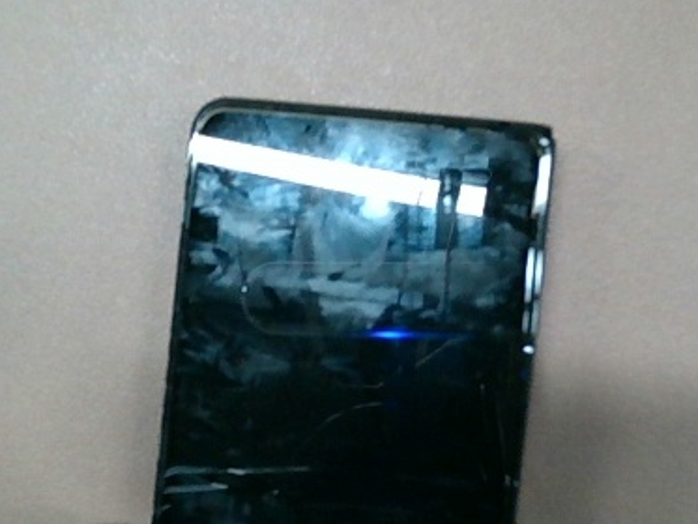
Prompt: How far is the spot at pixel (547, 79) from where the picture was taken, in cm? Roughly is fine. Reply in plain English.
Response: The distance between the camera and the spot at pixel (547, 79) comes out to 15 cm.

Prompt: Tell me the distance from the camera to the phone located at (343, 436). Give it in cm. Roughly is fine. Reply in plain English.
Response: The depth of the phone located at (343, 436) is 14 cm.

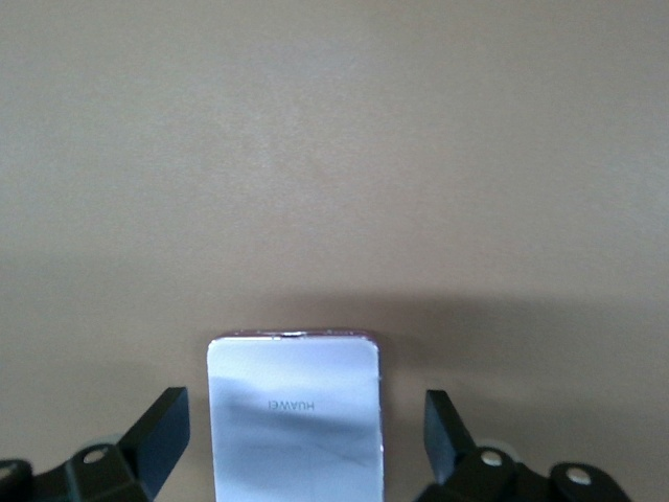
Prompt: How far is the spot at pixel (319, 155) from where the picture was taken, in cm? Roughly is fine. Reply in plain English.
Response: The distance between the camera and the spot at pixel (319, 155) comes out to 18 cm.

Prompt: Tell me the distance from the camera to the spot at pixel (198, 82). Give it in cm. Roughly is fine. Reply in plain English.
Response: The depth of the spot at pixel (198, 82) is 19 cm.

